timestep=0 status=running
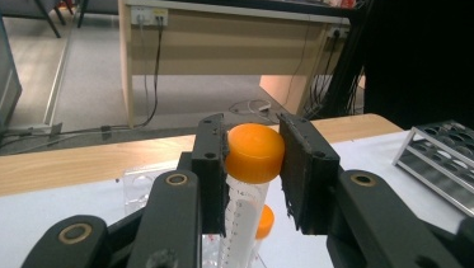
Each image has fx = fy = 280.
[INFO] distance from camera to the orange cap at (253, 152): 0.10 m
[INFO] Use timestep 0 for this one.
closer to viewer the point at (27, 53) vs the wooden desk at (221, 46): The wooden desk at (221, 46)
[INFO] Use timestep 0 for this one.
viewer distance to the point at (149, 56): 1.38 m
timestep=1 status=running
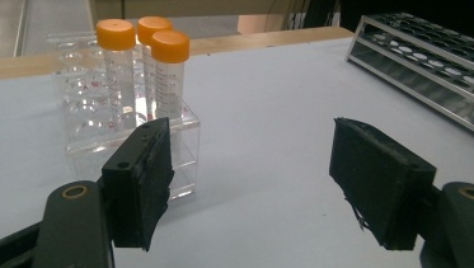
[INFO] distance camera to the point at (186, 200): 0.21 m
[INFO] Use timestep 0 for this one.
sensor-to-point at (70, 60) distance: 2.28 m
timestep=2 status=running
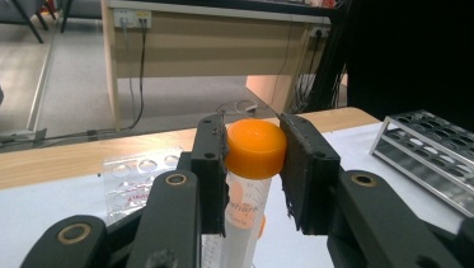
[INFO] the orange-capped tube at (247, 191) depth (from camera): 0.10 m
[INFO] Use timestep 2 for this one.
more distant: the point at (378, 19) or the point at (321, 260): The point at (378, 19)
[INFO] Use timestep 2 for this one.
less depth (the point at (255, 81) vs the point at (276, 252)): The point at (276, 252)
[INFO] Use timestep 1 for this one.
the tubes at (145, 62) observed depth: 0.17 m
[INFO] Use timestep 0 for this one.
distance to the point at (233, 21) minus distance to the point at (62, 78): -0.52 m
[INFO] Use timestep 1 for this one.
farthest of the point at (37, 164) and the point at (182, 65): The point at (37, 164)
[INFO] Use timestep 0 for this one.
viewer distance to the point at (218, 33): 1.46 m
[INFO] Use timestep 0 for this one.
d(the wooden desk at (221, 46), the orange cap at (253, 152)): 1.49 m
